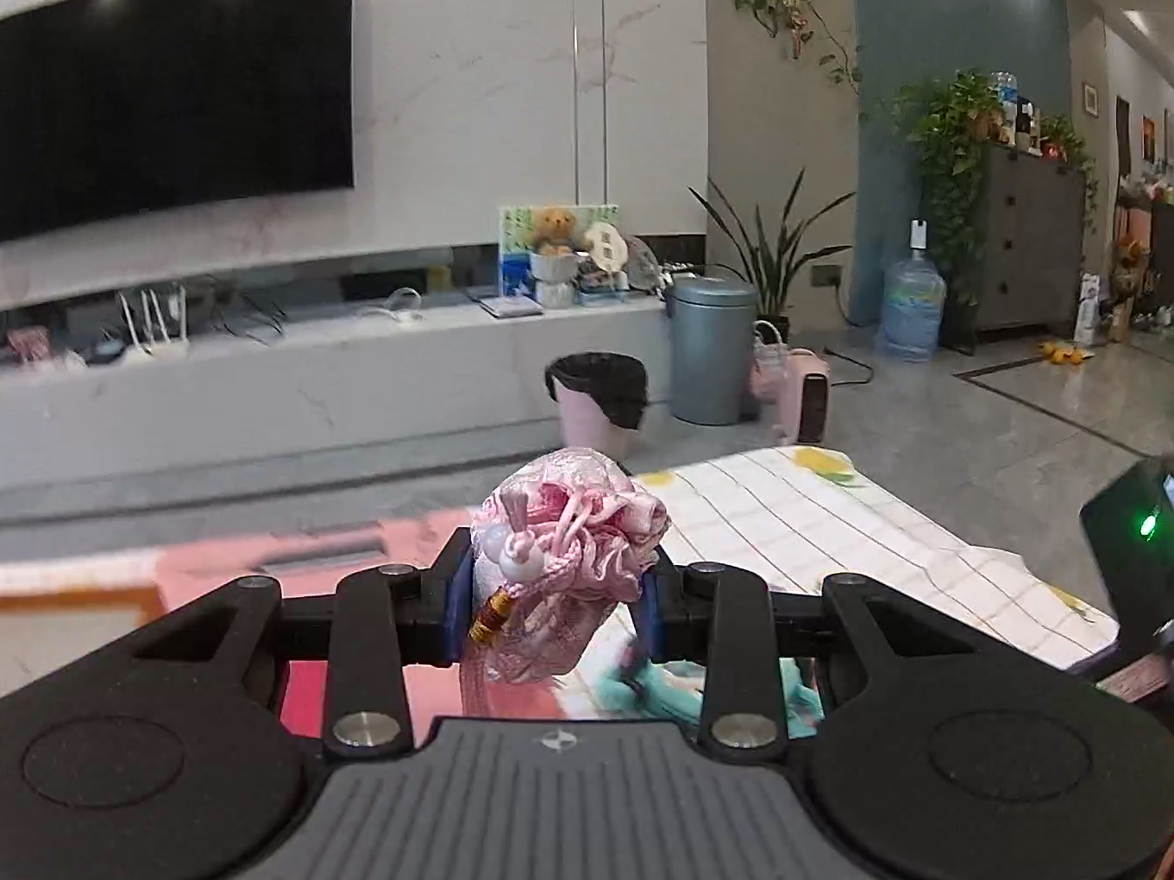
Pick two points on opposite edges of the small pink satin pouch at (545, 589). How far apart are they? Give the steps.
Actual span: about 3.5 cm
Endpoints: (472, 524), (595, 634)
Span in the image = sqrt((595 - 472)^2 + (634 - 524)^2) = 165 px
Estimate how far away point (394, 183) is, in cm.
175.2
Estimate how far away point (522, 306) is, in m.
1.875
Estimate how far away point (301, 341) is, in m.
1.603
